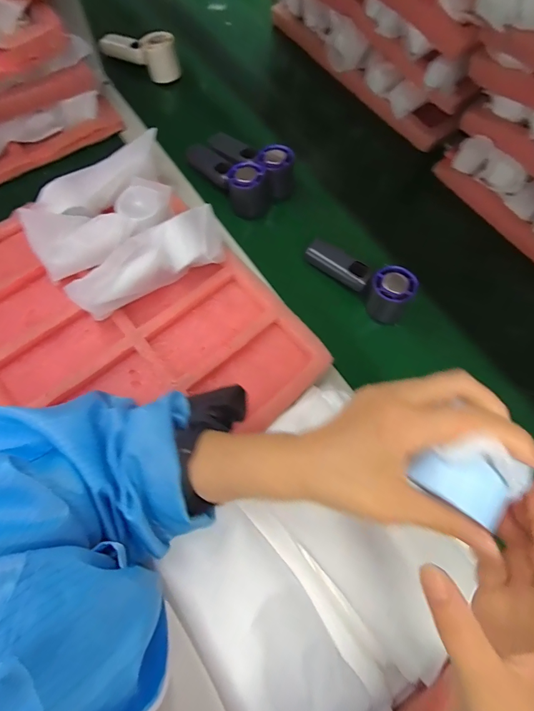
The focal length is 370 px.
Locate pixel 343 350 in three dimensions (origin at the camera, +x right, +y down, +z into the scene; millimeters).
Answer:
(117, -11, 568)

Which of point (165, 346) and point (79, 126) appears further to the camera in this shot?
point (79, 126)

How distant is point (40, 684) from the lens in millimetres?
174

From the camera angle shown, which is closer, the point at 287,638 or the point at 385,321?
the point at 287,638

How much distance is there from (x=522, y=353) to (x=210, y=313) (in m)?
0.516

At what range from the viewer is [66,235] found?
0.426 m

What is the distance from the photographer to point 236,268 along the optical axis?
46.5 centimetres

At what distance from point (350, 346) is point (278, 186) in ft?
0.873

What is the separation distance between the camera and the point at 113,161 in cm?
45.7

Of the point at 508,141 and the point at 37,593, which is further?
the point at 508,141

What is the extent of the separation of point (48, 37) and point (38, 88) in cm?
7.1

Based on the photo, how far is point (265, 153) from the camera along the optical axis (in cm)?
51.3

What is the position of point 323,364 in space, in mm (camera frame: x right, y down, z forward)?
(68, 9, 447)

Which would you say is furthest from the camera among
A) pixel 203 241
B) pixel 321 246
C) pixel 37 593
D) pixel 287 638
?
pixel 321 246

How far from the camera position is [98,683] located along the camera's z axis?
0.645 ft

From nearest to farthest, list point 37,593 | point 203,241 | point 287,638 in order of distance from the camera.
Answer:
1. point 37,593
2. point 287,638
3. point 203,241

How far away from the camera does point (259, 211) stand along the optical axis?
0.535 m

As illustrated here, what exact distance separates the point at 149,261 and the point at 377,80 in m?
0.505

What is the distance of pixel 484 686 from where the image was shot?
0.189m

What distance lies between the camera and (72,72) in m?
0.502

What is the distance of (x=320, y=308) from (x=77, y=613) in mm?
457

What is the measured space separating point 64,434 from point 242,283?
0.269 meters

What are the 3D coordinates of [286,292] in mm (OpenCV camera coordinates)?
(30, -102, 570)
